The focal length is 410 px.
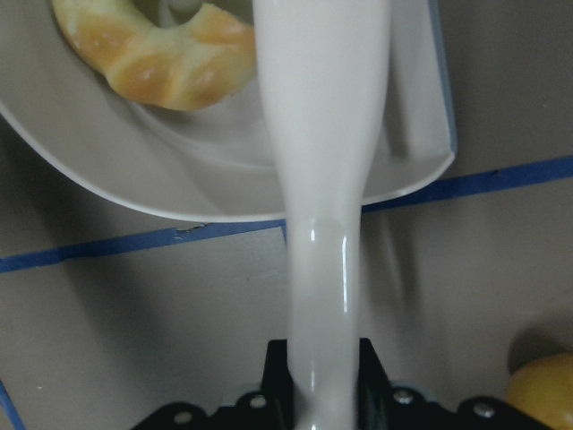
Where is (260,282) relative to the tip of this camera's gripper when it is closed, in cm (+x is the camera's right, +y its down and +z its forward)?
(-2.8, -2.0, 7.3)

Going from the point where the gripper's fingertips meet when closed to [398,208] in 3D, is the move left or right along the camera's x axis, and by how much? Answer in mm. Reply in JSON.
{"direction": "right", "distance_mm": 43}

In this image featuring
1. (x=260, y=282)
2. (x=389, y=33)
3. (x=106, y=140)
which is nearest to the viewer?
(x=389, y=33)

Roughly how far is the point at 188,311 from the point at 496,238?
0.572ft

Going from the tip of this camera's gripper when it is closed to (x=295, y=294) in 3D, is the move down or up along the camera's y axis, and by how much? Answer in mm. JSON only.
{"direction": "up", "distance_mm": 35}

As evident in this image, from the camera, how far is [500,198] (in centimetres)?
19.7

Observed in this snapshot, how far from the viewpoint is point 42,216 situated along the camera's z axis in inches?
9.69

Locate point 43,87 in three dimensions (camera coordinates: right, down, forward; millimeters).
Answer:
(-88, -44, 146)

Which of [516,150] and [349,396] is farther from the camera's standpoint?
[516,150]

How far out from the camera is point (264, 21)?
118 mm

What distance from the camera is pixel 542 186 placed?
7.56 inches

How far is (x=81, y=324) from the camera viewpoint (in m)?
0.266

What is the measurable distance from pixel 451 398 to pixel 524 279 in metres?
0.083

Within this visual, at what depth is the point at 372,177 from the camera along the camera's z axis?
18.3cm

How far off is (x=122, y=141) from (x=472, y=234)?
16.8 cm

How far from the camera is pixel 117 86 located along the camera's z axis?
0.161 metres

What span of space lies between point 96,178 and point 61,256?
5.20 inches

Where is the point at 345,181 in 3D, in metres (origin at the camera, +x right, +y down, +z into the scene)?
(0.015, -0.009, 0.120)

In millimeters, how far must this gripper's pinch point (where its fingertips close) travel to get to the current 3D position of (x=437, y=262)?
90

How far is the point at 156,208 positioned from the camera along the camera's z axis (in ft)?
0.529

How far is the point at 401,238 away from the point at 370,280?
2.9 centimetres

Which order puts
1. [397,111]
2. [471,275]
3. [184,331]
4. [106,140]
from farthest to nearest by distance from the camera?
1. [184,331]
2. [471,275]
3. [397,111]
4. [106,140]

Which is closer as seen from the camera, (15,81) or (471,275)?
(15,81)

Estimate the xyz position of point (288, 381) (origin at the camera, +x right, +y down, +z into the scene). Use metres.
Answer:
(-0.001, 0.053, 0.129)

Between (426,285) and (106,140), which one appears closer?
(106,140)

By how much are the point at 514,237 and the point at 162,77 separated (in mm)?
176

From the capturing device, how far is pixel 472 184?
0.197 metres
